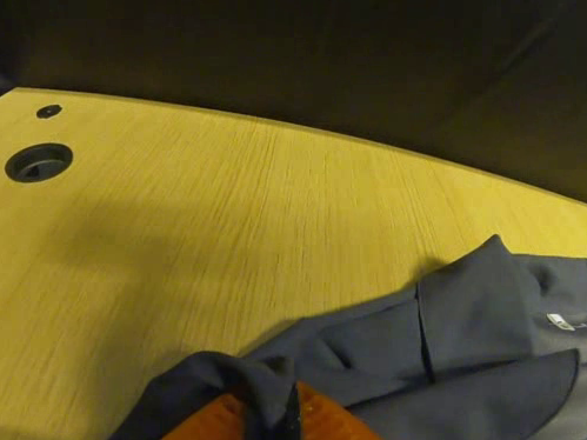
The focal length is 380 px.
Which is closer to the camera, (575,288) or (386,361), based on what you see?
(386,361)

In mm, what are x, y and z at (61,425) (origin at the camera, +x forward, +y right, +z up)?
(112, -94, -97)

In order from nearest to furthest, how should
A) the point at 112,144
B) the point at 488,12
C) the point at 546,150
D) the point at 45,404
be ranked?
1. the point at 45,404
2. the point at 488,12
3. the point at 112,144
4. the point at 546,150

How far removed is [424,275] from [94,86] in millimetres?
347

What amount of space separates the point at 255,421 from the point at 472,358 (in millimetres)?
126

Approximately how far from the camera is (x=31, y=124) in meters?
0.273

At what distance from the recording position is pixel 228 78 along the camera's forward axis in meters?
0.294

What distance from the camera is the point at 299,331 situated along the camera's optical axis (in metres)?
0.173

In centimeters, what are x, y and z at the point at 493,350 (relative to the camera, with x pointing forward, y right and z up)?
(17.5, 11.1, -8.0)

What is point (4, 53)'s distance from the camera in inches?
10.32

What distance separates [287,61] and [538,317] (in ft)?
0.919

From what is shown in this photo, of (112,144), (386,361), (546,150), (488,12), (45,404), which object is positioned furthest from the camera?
(546,150)

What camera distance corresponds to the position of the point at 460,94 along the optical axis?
0.897 ft

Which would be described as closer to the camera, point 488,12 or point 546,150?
point 488,12

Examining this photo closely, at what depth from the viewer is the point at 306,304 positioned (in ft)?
0.632

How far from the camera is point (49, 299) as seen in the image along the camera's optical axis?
0.154m

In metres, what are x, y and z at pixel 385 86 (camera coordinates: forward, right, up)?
(0.282, 0.075, 0.123)

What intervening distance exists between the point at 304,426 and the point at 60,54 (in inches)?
14.71

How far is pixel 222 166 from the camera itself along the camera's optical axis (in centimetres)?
27.1

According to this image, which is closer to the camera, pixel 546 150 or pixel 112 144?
pixel 112 144

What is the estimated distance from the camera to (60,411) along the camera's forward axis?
0.116 meters

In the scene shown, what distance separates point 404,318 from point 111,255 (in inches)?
6.38

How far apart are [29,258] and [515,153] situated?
1.348 ft
